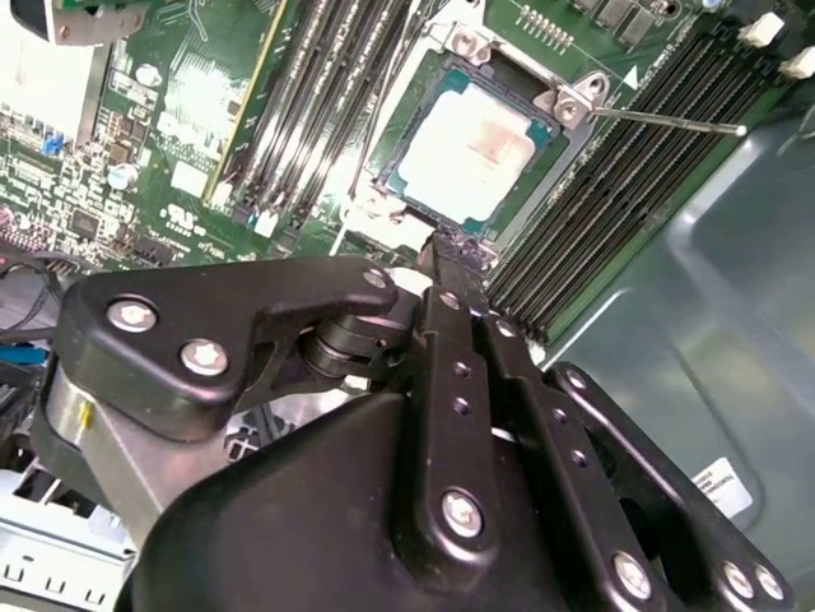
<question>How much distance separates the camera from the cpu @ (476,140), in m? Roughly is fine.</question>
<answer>approx. 0.19 m</answer>
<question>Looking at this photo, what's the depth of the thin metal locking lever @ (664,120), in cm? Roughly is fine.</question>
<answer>approx. 15 cm</answer>
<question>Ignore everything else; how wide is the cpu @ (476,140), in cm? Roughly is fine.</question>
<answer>approx. 4 cm</answer>
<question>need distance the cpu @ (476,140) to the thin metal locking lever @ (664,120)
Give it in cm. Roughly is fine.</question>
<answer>approx. 7 cm</answer>
